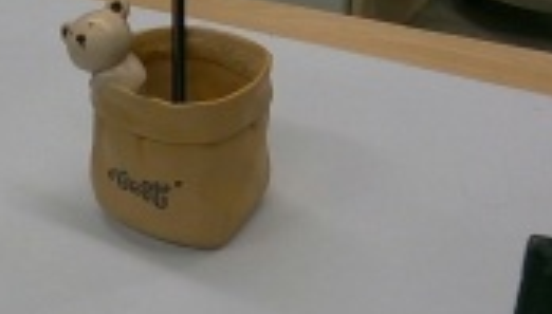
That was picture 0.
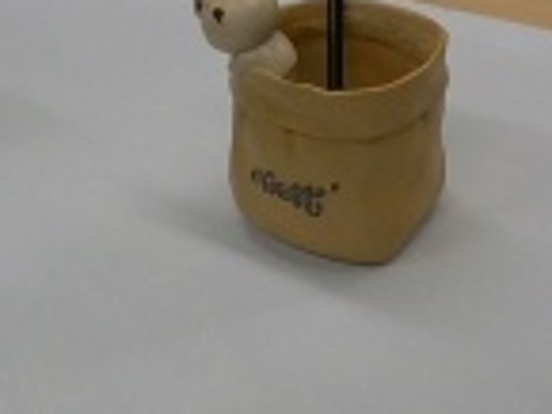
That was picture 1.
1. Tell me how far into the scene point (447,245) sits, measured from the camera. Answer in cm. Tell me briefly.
Maybe 31.9 cm.
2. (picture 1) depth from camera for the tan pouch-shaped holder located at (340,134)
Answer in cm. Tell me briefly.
The camera is 27.7 cm from the tan pouch-shaped holder located at (340,134).
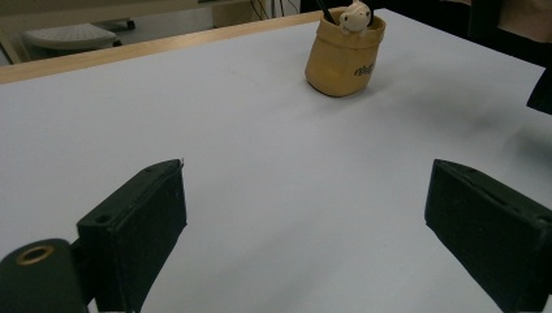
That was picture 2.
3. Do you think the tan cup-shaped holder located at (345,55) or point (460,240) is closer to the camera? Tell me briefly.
The nearer one is point (460,240).
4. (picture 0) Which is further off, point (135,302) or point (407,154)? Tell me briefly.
I'd go with point (407,154).
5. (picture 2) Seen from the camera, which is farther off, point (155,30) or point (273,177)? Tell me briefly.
I think point (155,30).
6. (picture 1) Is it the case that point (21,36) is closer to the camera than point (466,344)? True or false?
False.
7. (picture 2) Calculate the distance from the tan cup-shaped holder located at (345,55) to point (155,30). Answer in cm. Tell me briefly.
It comes to 202.1 cm.
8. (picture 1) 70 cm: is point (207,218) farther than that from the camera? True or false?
False.
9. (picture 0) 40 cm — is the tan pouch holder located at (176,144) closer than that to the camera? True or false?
True.
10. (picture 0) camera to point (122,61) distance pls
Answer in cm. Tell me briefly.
I'd say 28.0 cm.
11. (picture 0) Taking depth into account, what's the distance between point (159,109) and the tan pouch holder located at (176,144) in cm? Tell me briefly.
Roughly 1.6 cm in a straight line.
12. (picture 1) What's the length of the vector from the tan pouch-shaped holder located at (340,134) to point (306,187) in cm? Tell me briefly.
approx 2.7 cm
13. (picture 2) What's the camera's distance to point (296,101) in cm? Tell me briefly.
Point (296,101) sits about 32.7 cm away.
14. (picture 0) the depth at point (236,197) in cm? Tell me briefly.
Close to 30.2 cm.
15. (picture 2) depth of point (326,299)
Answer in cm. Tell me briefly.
Looks like 17.1 cm.
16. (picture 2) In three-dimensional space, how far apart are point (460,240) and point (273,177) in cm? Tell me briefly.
Around 17.0 cm.
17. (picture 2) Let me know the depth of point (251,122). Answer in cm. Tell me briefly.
29.3 cm from the camera.
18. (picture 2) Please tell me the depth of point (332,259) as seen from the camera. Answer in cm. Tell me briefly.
Approximately 19.0 cm.
